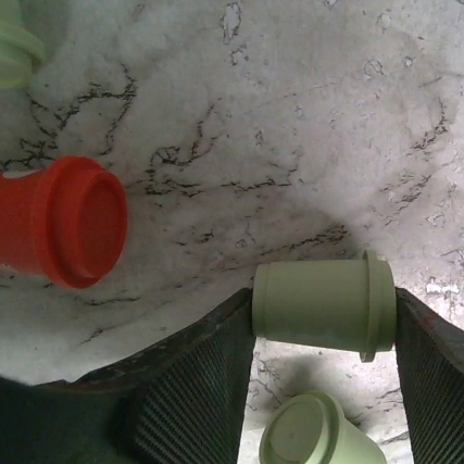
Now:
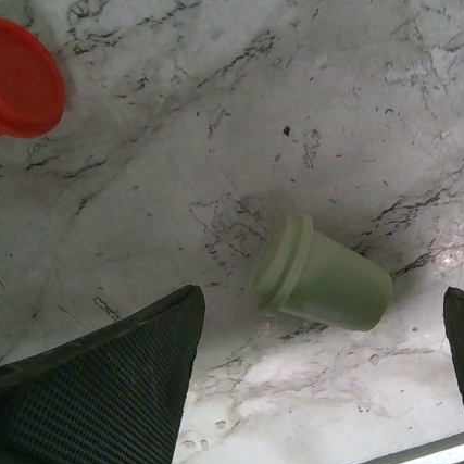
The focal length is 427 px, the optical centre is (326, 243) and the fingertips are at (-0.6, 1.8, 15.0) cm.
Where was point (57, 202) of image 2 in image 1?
[67, 326]
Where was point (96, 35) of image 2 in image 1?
[175, 182]
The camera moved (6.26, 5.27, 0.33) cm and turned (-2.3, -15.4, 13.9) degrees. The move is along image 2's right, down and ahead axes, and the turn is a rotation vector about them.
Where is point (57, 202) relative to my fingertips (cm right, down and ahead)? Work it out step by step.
Match in image 1: (67, 326)
Lens distortion: small
With the camera's turn undone = (67, 326) rotated by (2.3, 15.4, -13.9) degrees = (227, 341)
Parallax in x = 227 - 57 = 170 px
Pixels from centre = 227 - 326 = -99 px
Depth = (focal length * move right - pixels from centre * move ahead) / parallax = (427 * 6.26 - (-99) * 0.33) / 170 = (2673.02 - (-32.67)) / 170 = 2705.69 / 170 = 15.9 cm
Right of the camera ~ -10.2 cm
Down from the camera ~ -1.6 cm
Offset = (right, down, depth) - fingertips = (-10.2, -1.6, 15.9) - (-0.6, 1.8, 15.0) = (-9.6, -3.4, 0.9) cm
Would closing now pinch that exact spot? no
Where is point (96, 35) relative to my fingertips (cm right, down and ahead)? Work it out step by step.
Match in image 1: (175, 182)
Lens distortion: small
With the camera's turn undone = (175, 182) rotated by (2.3, 15.4, -13.9) degrees = (283, 191)
Parallax in x = 283 - 96 = 187 px
Pixels from centre = 283 - 326 = -43 px
Depth = (focal length * move right - pixels from centre * move ahead) / parallax = (427 * 6.26 - (-43) * 0.33) / 187 = (2673.02 - (-14.19)) / 187 = 2687.21 / 187 = 14.4 cm
Right of the camera ~ -7.9 cm
Down from the camera ~ -7.1 cm
Offset = (right, down, depth) - fingertips = (-7.9, -7.1, 14.4) - (-0.6, 1.8, 15.0) = (-7.3, -8.9, -0.6) cm
Would closing now pinch that exact spot? no
